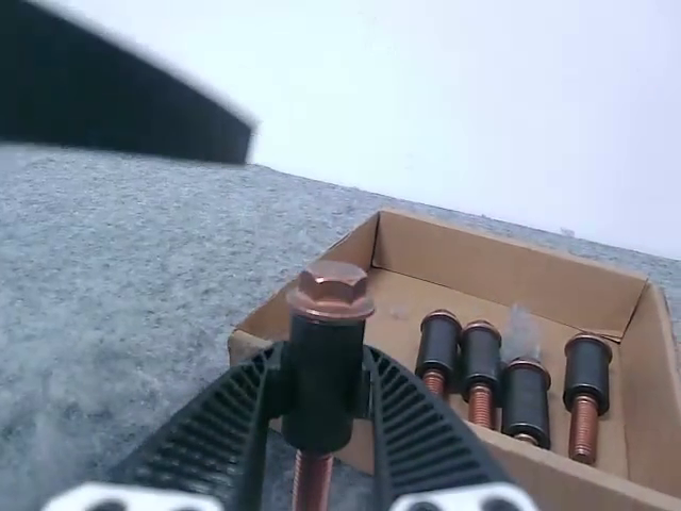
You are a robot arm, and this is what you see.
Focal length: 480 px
Straight-line distance, the cardboard box at 511,257 to the black sleeve at 321,395: one hundred ninety-three millimetres.
Seen from the camera, the cardboard box at 511,257 lies at a depth of two hundred seventy-two millimetres.
Of the two, the grey bench at 108,277 and the point at 266,121, the farther is the point at 266,121.
From the viewpoint of this photo, the black sleeve at 321,395 is one hundred eight millimetres away.
Between the copper bolt at 331,291 and the point at 45,468, the object deeper in the scene is the point at 45,468.
The real-world distance between the copper bolt at 331,291 and the point at 266,121 is approximately four hundred eleven millimetres.
The point at 522,167 lies at roughly four hundred one millimetres from the camera.
